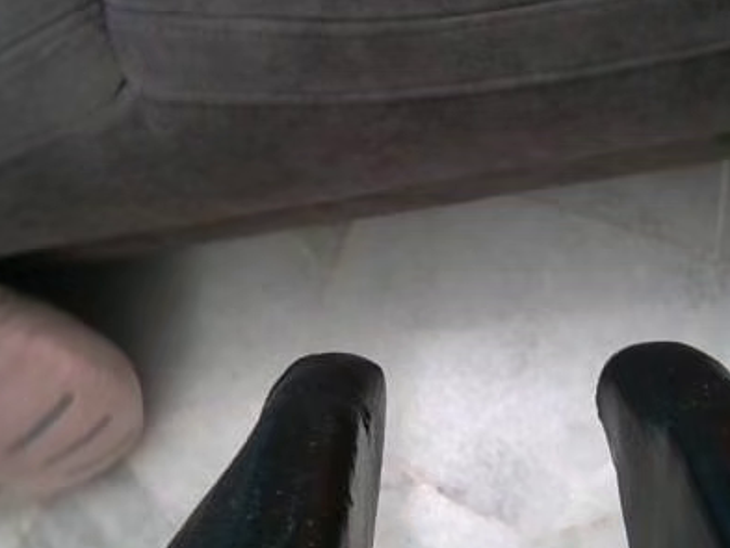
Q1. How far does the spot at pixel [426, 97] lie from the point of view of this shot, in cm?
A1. 33.9

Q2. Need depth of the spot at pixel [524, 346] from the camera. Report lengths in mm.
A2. 646

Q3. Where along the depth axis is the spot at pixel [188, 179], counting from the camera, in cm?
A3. 41.5

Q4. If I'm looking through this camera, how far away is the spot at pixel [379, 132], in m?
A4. 0.370

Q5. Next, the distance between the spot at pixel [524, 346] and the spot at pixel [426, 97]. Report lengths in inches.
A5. 14.0

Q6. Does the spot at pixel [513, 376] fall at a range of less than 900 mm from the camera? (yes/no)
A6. yes

